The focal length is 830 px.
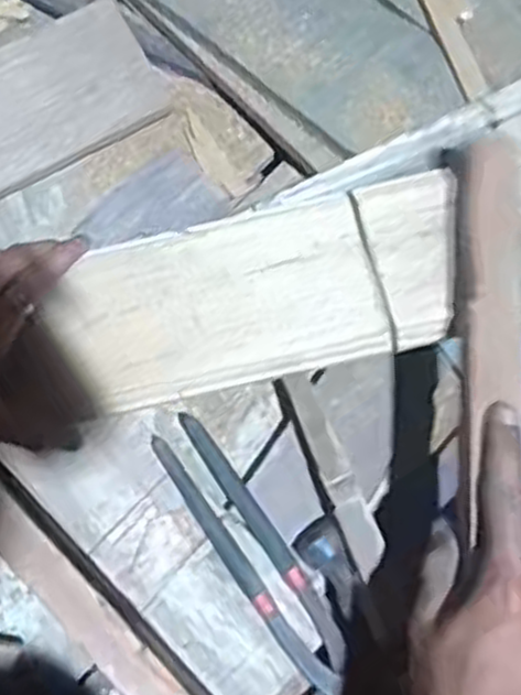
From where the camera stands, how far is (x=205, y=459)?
0.596 metres

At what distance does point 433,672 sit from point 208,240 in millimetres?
267

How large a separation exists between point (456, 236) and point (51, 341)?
26.0 centimetres

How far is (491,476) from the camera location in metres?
0.472

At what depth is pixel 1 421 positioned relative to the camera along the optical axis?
51.2cm

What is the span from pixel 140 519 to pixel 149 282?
6.37 inches

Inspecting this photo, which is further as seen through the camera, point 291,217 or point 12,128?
point 12,128

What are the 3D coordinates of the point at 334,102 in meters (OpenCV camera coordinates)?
(0.055, -0.183, 0.606)

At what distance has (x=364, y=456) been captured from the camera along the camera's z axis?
1.964ft

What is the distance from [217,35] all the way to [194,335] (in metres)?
0.240

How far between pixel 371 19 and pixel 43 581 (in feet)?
1.487

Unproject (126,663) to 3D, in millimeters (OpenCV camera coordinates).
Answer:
(-72, 162, 459)

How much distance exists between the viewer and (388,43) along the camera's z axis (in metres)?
0.614

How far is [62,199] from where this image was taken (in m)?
0.626

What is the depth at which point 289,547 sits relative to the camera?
0.584m

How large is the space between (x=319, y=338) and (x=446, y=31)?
0.274m

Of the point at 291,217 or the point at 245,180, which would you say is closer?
the point at 291,217

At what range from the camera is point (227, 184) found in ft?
2.129

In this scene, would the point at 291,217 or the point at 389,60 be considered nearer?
the point at 291,217

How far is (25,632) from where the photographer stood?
56.7cm

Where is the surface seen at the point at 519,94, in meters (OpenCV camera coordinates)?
(0.177, -0.175, 0.568)
